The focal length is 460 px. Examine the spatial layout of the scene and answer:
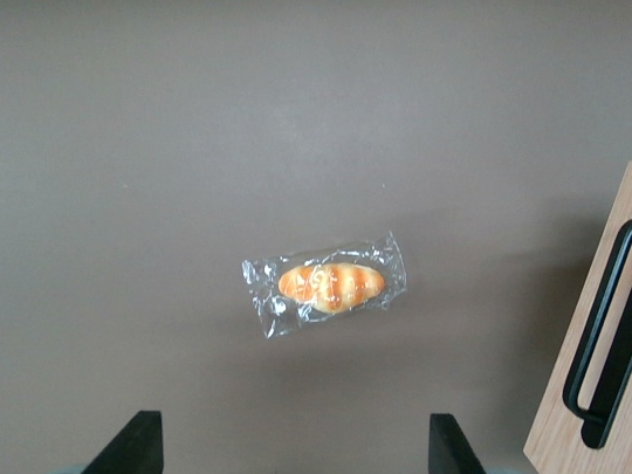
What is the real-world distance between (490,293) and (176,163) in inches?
17.26

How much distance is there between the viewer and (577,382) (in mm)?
354

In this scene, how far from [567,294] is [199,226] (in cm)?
48.7

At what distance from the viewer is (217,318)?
591 millimetres

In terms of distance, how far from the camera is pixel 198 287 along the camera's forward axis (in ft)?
1.933

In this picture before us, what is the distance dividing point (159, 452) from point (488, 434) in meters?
0.572

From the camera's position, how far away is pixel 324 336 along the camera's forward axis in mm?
592

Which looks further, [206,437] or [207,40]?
[206,437]

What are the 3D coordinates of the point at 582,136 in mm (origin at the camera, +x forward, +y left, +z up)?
(569, -338, 128)

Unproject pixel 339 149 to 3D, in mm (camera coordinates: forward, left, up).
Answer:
(575, -30, 110)

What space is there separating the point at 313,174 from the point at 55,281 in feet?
1.183

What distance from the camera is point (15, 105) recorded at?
1.892 feet

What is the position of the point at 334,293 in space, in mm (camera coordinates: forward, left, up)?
(555, -22, -69)

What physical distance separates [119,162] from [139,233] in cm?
9.3

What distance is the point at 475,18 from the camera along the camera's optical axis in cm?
56.0

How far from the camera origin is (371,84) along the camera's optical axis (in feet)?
1.864

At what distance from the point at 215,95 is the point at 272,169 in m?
0.114

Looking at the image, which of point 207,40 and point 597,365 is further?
point 207,40

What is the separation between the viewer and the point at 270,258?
0.585 meters

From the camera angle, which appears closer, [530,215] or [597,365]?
[597,365]

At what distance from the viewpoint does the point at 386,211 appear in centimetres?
58.0
